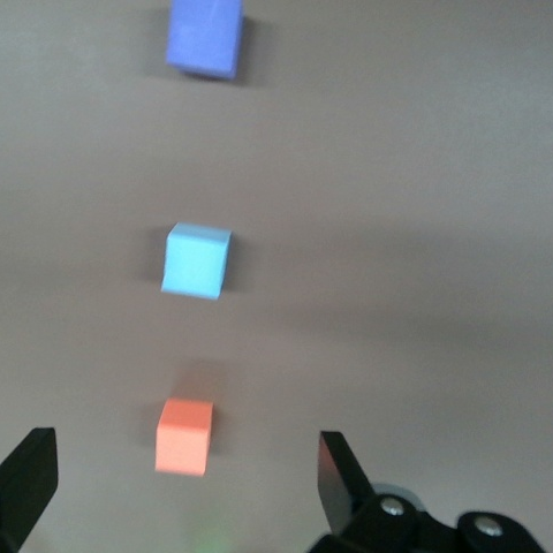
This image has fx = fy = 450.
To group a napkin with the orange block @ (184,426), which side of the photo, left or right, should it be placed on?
Left
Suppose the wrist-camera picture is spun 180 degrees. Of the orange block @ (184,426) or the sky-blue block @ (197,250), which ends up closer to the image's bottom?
The sky-blue block
